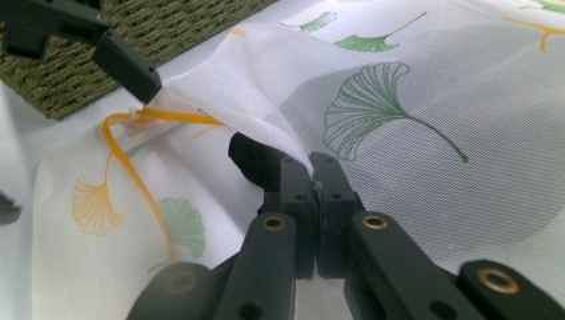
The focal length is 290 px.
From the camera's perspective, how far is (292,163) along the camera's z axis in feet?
0.363

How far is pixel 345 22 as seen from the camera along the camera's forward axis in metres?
0.287

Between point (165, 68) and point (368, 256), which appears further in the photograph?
point (165, 68)

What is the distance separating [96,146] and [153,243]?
0.111m

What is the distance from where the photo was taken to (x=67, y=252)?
0.194 m

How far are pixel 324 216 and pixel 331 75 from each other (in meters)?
0.172

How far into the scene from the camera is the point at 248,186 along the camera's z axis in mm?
204

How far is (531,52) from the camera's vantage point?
219 millimetres

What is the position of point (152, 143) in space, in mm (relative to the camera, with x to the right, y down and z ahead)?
(-106, -13, 236)

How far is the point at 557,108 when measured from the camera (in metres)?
0.188

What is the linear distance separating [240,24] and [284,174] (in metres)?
0.273

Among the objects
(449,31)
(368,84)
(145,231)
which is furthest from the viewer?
(449,31)

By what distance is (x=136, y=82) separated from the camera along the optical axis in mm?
174

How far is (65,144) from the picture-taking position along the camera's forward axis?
9.74 inches

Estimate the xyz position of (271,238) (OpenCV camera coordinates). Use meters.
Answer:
(-0.003, 0.018, 0.066)

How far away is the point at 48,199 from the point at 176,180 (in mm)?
101

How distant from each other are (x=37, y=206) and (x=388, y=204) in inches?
9.95

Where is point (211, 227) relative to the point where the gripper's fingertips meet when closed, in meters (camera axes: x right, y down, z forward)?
(-0.056, 0.038, 0.078)

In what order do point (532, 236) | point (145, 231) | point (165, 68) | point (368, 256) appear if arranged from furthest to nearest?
point (165, 68)
point (145, 231)
point (532, 236)
point (368, 256)

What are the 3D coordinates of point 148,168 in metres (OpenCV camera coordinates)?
(-0.103, 0.007, 0.223)

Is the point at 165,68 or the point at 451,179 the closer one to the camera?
the point at 451,179

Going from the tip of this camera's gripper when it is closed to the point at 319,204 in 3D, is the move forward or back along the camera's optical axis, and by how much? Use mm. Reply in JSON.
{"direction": "back", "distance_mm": 28}

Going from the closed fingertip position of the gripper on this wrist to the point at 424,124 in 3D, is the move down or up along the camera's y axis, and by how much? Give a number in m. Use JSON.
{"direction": "up", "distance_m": 0.030}

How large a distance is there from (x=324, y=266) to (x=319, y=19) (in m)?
0.282

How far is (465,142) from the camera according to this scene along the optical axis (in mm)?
187

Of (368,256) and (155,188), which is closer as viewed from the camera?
(368,256)

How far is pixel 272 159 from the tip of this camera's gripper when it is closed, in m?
0.052
